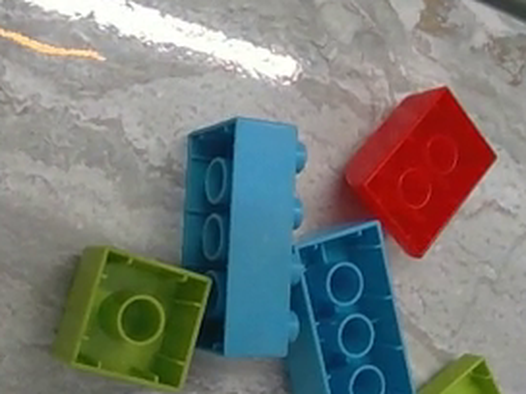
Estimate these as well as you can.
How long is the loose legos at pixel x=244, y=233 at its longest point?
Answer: 2.5 inches.
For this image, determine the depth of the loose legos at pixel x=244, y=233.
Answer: 7.9 inches.
